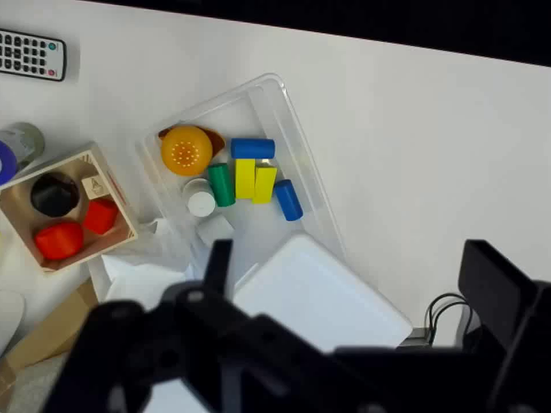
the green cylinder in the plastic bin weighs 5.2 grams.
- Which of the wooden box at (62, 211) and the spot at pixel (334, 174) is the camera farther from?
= spot at pixel (334, 174)
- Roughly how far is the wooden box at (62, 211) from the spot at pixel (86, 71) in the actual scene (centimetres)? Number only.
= 18.3
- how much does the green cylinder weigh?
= 5.2 grams
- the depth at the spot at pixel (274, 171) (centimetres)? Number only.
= 60.0
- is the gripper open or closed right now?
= it looks open
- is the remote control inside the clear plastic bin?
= no, it's lying on the table outside the bin.
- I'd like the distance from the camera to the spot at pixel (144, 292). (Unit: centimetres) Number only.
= 55.4
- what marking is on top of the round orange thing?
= it has a pattern of small light dots on it.
